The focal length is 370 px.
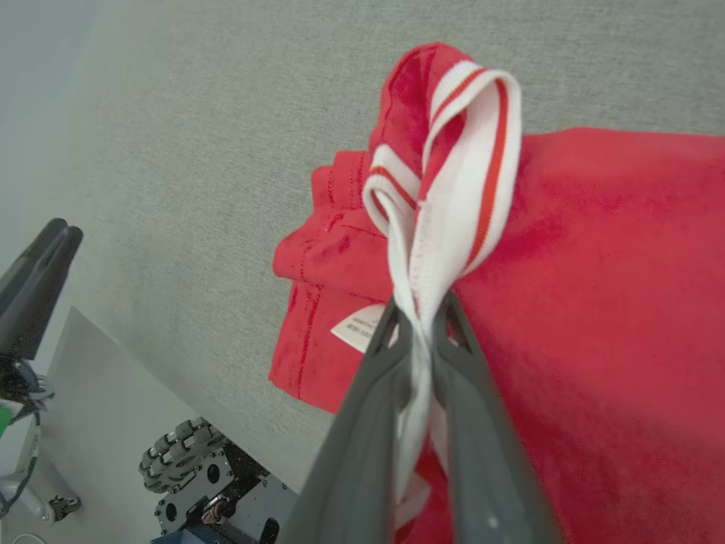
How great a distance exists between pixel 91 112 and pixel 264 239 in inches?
13.05

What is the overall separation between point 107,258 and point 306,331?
257mm

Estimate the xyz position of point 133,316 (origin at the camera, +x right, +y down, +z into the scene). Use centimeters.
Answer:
(-19.3, 3.8, 33.7)

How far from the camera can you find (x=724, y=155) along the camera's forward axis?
0.388ft

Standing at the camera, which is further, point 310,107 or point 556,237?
point 310,107

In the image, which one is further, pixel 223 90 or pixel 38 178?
pixel 38 178

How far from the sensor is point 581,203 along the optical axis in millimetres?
141

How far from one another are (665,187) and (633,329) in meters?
0.057

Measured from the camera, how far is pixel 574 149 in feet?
0.470

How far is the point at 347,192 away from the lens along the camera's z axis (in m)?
0.201

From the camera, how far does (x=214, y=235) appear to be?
279 mm

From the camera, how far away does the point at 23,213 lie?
50.0 centimetres

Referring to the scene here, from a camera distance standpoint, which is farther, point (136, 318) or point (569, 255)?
point (136, 318)

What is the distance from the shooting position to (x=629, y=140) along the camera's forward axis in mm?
136

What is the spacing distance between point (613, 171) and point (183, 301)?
287 millimetres

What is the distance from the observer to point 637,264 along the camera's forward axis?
0.130m

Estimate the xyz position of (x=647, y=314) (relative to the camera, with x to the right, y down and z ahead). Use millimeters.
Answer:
(99, 15, 119)

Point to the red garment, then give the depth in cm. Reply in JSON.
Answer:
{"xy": [680, 301], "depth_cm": 11.5}
